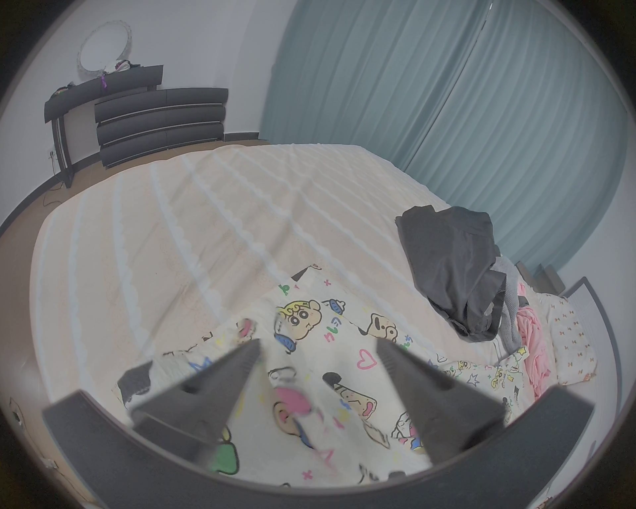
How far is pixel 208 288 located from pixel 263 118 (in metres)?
2.271

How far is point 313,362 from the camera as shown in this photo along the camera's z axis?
14.0 cm

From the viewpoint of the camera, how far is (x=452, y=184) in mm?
1015

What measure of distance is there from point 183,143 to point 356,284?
6.361 feet

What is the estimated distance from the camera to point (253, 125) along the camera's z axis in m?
1.654

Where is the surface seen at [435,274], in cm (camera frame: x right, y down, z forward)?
(19.7, 3.3, 25.0)

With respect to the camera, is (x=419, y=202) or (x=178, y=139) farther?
(x=178, y=139)

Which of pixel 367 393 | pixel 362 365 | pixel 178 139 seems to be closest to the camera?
pixel 367 393

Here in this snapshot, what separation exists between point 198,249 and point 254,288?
0.284ft

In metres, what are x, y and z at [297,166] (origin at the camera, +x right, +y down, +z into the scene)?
(-0.052, -0.240, 0.438)

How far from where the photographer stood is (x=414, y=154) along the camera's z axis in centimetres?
107.7

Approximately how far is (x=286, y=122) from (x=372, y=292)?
2.034m

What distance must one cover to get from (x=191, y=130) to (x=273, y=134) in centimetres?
90.8

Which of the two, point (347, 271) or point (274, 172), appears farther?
point (274, 172)

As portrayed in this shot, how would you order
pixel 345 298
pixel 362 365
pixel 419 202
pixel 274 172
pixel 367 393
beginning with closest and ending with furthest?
pixel 367 393, pixel 362 365, pixel 345 298, pixel 274 172, pixel 419 202

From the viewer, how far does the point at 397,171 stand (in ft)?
2.892

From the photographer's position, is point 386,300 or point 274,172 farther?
point 274,172

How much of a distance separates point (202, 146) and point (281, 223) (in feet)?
5.798

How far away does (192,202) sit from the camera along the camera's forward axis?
229mm

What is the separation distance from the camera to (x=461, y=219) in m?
0.282

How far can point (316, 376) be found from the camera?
13.1 cm

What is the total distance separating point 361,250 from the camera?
28.1 cm

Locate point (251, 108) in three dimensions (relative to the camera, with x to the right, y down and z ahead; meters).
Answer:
(-0.714, -1.598, 1.458)
